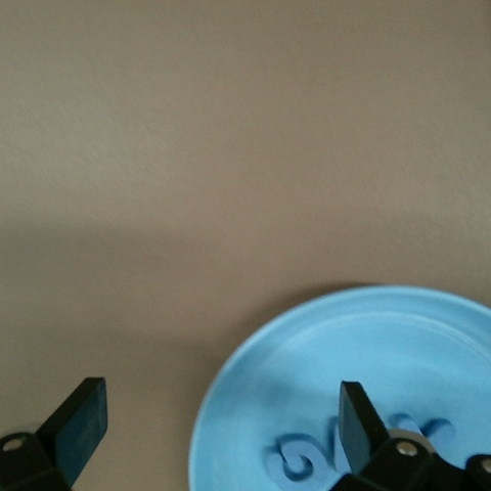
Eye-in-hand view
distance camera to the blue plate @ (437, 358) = 0.204 m
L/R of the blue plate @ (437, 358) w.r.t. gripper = right
